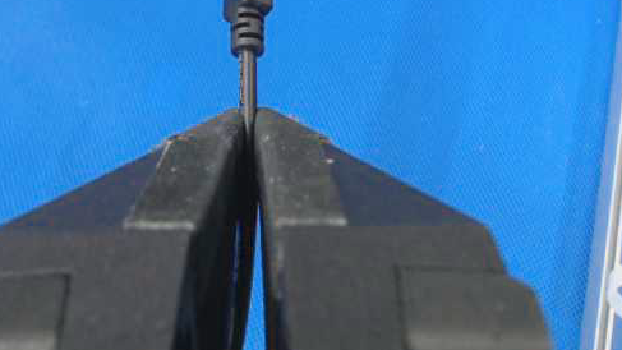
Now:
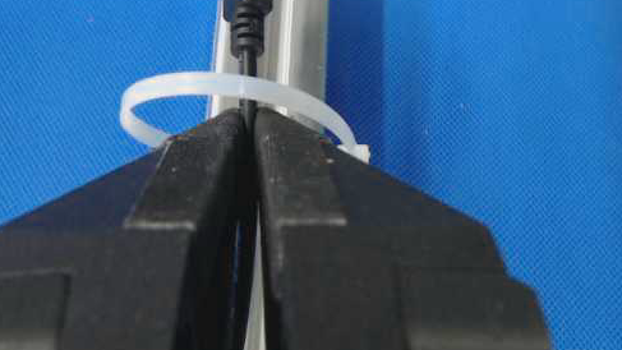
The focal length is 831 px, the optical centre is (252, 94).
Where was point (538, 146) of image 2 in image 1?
out of view
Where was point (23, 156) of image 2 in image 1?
hidden
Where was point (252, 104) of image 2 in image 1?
moved
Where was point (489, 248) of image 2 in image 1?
on the gripper
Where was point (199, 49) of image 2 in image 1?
[586, 195]
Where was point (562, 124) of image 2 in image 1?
out of view
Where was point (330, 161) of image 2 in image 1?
on the gripper
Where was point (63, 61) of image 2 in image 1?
[456, 180]
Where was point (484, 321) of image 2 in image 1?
on the gripper
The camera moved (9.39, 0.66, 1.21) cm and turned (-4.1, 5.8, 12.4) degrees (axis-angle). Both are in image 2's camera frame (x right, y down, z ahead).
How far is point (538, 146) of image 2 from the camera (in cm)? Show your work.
Same point in image 1: out of view, so can't triangulate
Depth ≈ 24.8 cm
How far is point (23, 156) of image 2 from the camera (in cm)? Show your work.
Same point in image 1: hidden, so can't triangulate
Depth ≈ 23.1 cm
